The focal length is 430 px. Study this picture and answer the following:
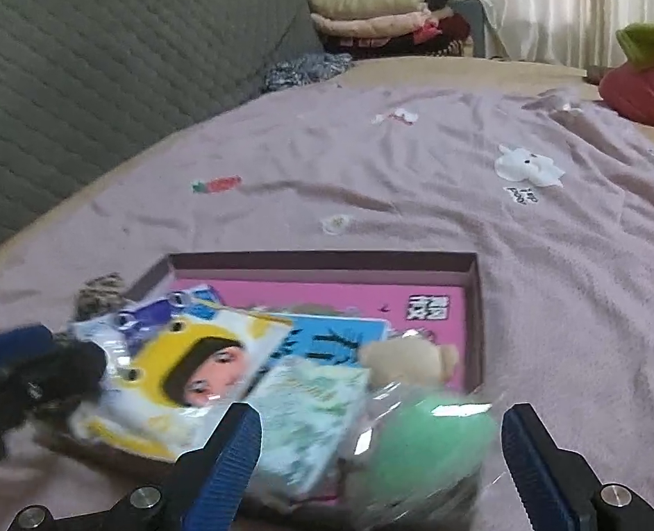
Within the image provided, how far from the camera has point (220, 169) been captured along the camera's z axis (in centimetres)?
65.6

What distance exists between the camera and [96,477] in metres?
0.218

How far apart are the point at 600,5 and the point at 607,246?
250.9cm

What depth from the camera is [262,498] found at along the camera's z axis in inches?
6.44

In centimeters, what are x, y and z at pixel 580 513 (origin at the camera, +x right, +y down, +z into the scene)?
(4.6, 4.6, 6.0)

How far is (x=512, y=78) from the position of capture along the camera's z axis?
1.085 m

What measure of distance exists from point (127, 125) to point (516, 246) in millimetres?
857

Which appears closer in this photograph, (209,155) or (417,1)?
(209,155)

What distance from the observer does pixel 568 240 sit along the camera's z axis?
1.172ft

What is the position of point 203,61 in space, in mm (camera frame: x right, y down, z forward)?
(-362, -573, 1078)

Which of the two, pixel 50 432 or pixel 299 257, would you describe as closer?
pixel 50 432

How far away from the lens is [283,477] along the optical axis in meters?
0.155

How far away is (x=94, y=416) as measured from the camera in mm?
195

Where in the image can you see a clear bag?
(428, 440)

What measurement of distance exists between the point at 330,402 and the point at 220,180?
1.636 feet

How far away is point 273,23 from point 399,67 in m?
0.488

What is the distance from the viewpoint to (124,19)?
81.4 cm

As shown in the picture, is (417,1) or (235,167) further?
(417,1)
